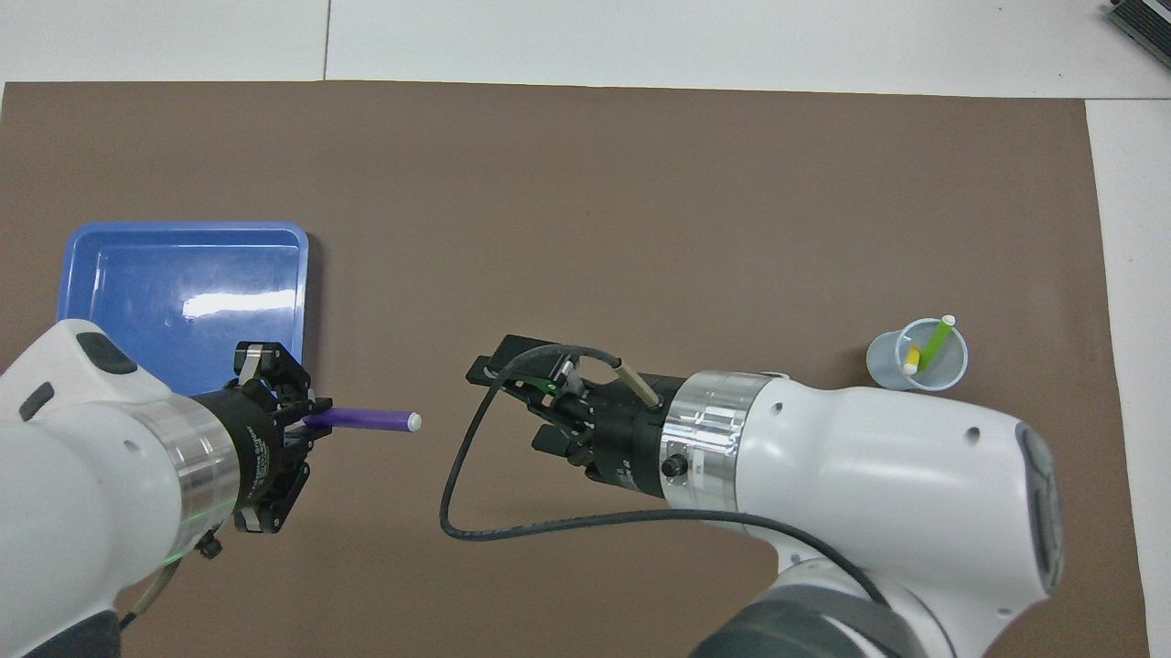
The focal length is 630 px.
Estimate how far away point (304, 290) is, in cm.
86.0
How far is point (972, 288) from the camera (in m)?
0.893
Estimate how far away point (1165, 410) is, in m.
0.873
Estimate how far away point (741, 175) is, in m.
0.924
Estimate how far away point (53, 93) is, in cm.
93.1
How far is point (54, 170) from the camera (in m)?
0.907
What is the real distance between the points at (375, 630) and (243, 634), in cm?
17.0
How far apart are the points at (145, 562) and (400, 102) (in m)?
0.787
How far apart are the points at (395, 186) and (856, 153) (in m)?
0.679
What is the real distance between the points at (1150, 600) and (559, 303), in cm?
88.8
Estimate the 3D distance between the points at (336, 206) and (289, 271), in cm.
11.4
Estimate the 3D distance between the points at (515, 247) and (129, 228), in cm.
53.6
